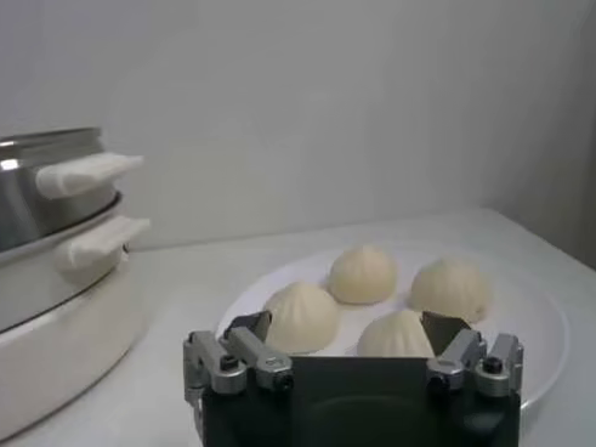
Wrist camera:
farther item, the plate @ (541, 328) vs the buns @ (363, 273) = the buns
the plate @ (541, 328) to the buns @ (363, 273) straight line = 6.9 in
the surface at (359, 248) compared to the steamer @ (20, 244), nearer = the steamer @ (20, 244)
